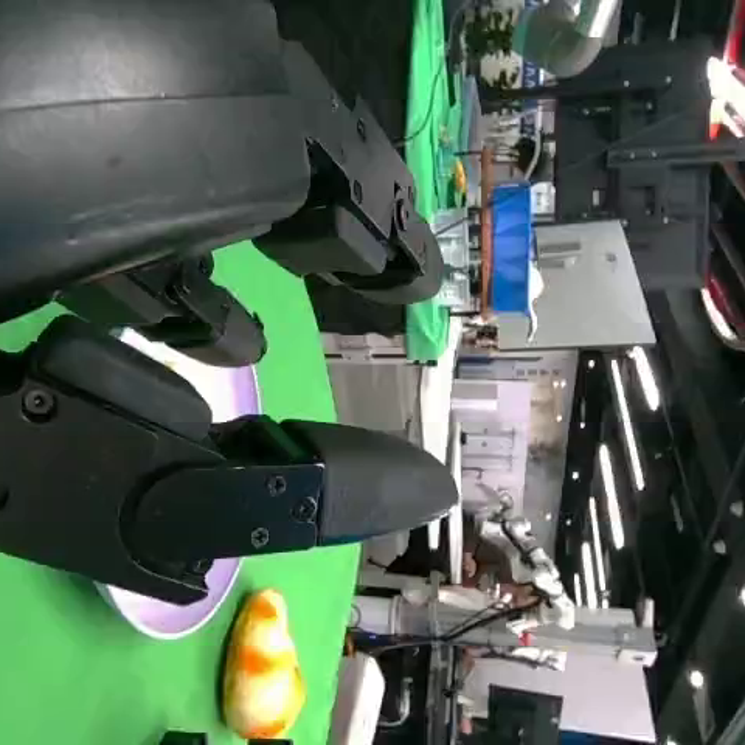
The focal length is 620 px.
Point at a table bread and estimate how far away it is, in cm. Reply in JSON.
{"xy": [261, 661], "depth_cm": 42.5}
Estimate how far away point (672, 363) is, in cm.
557.4
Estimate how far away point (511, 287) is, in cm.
118.1
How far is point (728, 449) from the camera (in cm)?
461.1
